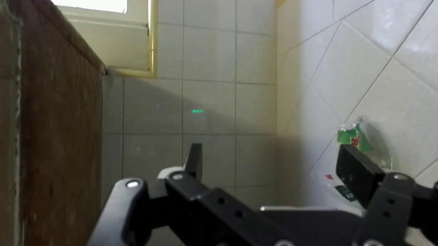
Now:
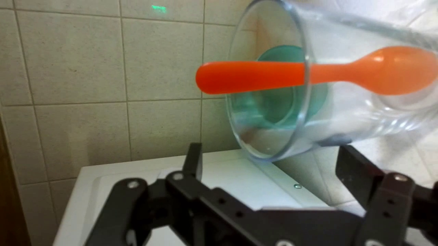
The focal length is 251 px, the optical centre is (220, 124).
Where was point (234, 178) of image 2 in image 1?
out of view
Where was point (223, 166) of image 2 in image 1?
out of view
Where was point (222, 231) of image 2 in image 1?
on the gripper
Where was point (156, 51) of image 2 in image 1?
hidden
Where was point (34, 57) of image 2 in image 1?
hidden
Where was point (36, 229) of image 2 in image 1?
out of view
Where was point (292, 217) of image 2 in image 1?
on the gripper
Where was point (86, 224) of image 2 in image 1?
out of view
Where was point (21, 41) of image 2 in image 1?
hidden
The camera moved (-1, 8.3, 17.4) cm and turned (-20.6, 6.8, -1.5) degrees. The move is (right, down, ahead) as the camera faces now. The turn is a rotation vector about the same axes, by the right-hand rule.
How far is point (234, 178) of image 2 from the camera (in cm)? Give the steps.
Same point in image 1: out of view, so can't triangulate
Estimated depth: about 30.5 cm
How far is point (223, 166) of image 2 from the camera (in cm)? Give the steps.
Same point in image 1: out of view, so can't triangulate
Estimated depth: about 33.5 cm
